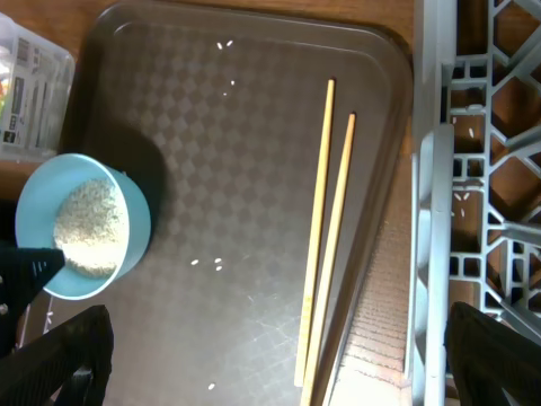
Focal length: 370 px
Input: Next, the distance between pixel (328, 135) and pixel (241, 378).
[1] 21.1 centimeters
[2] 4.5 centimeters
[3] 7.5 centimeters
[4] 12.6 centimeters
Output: 1
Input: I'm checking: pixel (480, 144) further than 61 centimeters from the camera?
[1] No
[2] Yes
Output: 1
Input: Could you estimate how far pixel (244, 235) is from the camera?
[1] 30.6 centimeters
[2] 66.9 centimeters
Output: 1
